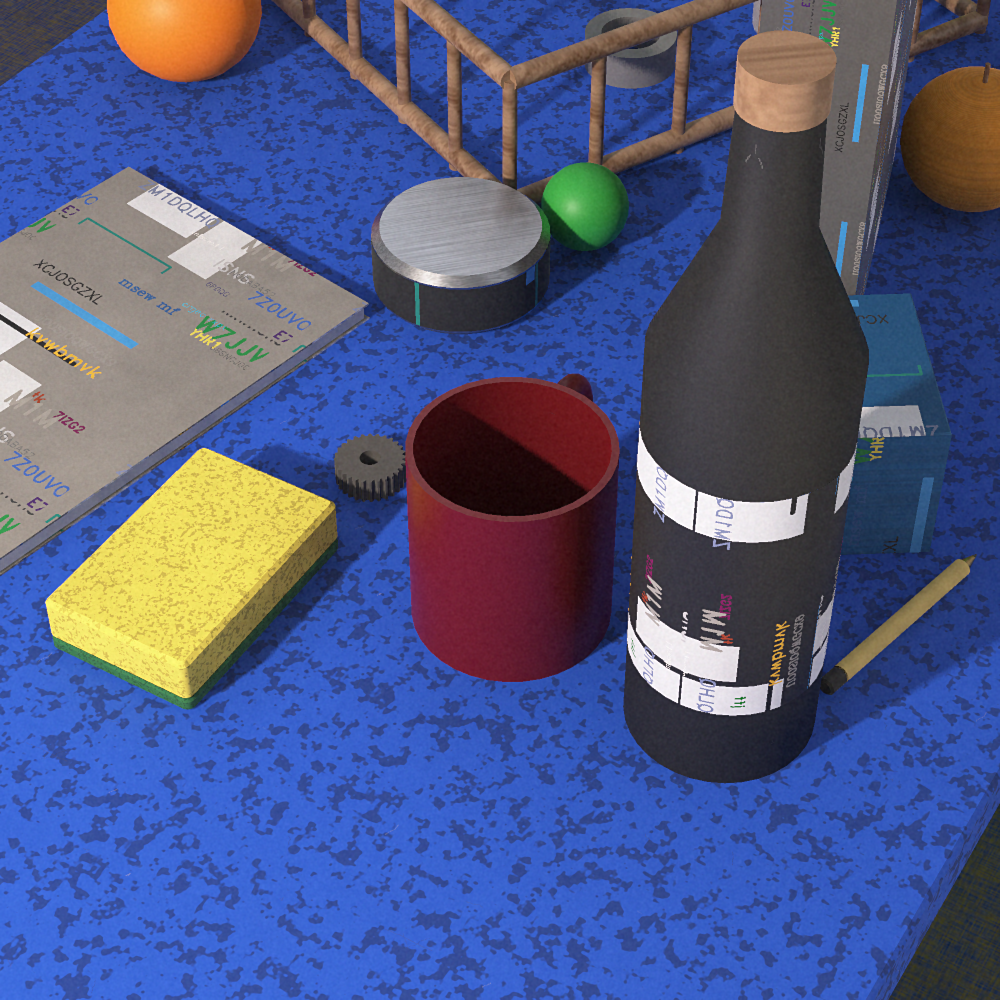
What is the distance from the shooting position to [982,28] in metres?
1.237

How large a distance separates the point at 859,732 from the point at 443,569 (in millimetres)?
176

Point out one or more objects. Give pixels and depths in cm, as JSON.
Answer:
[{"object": "can", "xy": [461, 255], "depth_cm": 104.1}, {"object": "sponge", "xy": [193, 577], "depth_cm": 90.2}]

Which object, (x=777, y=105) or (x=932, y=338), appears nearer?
(x=777, y=105)

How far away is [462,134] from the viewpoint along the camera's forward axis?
3.730ft

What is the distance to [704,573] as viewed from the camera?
78.5cm

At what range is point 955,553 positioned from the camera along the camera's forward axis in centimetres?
95.0

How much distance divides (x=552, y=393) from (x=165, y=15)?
0.386 meters

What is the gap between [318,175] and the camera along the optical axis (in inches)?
45.11

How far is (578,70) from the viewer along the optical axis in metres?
1.215

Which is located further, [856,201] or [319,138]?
[319,138]

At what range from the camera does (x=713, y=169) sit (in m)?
1.150

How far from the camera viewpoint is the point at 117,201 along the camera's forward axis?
1.114 metres

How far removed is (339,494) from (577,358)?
5.51 inches

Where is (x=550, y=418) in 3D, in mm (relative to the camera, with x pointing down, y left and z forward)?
(-33, -20, 902)

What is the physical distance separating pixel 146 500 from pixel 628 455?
21.3 cm

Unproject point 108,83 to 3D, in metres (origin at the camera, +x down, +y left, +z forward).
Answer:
(-0.224, 0.211, 1.206)

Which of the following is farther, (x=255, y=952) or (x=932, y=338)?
(x=932, y=338)
